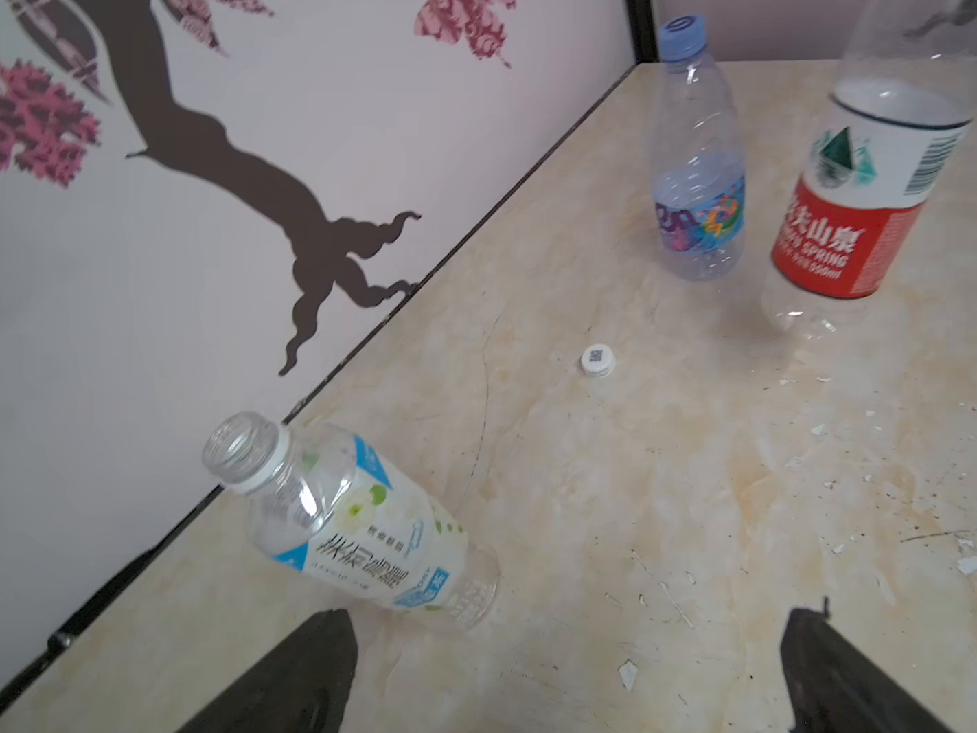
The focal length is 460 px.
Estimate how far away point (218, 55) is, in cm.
42.7
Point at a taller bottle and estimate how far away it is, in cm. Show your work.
Position in the image: (932, 40)
Edge pixels: (827, 110), (939, 173)
Size in the image = √((939 - 827)² + (173 - 110)²) = 129 px
Real size ≈ 5.9 cm
Depth = focal length · real size / size in the image = 460 · 5.9 / 129 = 21.0 cm
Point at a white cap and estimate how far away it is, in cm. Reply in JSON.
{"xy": [599, 358], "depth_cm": 41.6}
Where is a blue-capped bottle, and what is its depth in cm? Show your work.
Position in the image: (699, 178)
Edge pixels: (650, 149), (741, 144)
Size in the image = √((741 - 650)² + (149 - 144)²) = 91 px
Real size ≈ 7.0 cm
Depth = focal length · real size / size in the image = 460 · 7.0 / 91 = 35.4 cm
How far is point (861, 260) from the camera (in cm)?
25.5
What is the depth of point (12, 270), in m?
0.382
